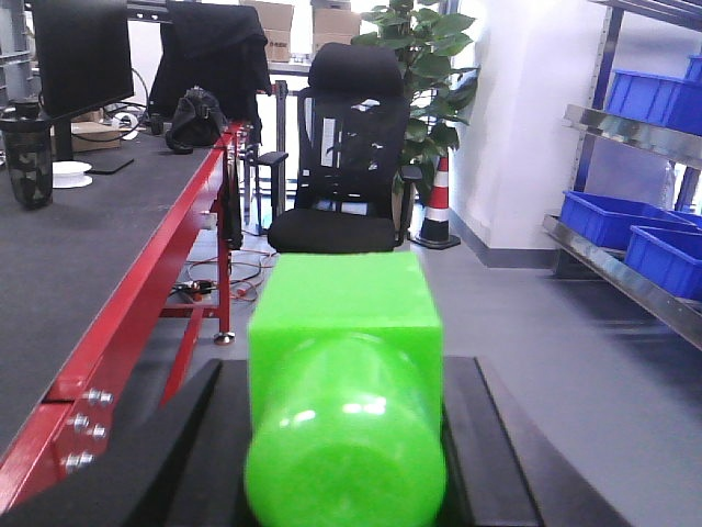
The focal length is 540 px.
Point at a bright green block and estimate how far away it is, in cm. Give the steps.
Position in the image: (342, 318)
Edge pixels: (249, 389), (442, 389)
Size in pixels = 442 - 249 = 193 px
Real size ≈ 3.2 cm
Distance from the camera = focal length * real size / size in pixels = 540 * 3.2 / 193 = 9.0 cm
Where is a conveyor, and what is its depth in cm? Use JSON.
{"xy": [100, 243], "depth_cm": 94.6}
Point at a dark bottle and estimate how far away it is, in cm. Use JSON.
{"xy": [27, 154], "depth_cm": 104.4}
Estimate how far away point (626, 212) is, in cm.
250.0
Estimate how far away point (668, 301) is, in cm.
184.1
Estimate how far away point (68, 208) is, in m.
1.106
